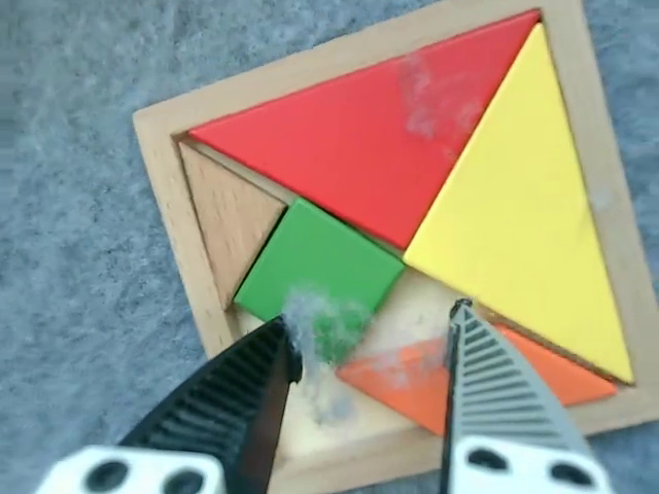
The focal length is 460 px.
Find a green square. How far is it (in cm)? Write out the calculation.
Pixel: (314, 252)
Edges: (265, 248), (369, 313)
Apparent size = sqrt((369 - 265)^2 + (313 - 248)^2) = 123 px
Actual size ≈ 3.4 cm
Distance from the camera = focal length * actual size / apparent size = 460 * 3.4 / 123 = 12.7 cm
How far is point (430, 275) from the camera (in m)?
0.125
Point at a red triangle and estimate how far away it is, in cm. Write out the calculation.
Pixel: (367, 143)
Edges: (362, 69), (417, 226)
Apparent size = sqrt((417 - 362)^2 + (226 - 69)^2) = 166 px
Actual size ≈ 4.3 cm
Distance from the camera = focal length * actual size / apparent size = 460 * 4.3 / 166 = 11.9 cm
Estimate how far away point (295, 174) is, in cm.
12.5
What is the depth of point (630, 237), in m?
0.118
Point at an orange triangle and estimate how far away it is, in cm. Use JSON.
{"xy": [406, 380], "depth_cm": 12.8}
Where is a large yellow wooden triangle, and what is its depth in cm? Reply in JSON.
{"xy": [507, 234], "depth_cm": 12.1}
